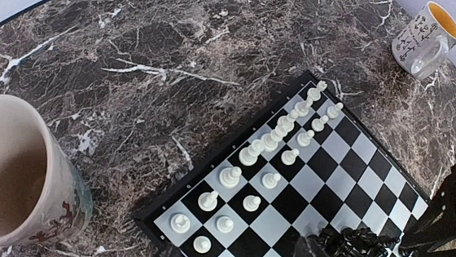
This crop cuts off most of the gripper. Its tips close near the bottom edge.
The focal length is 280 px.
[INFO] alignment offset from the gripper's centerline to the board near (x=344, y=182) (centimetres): right 12.4, then down 11.4
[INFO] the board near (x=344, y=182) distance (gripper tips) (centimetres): 24.2
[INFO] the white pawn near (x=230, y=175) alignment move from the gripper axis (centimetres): left 0.6, then down 7.0
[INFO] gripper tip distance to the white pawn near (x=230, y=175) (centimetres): 15.5
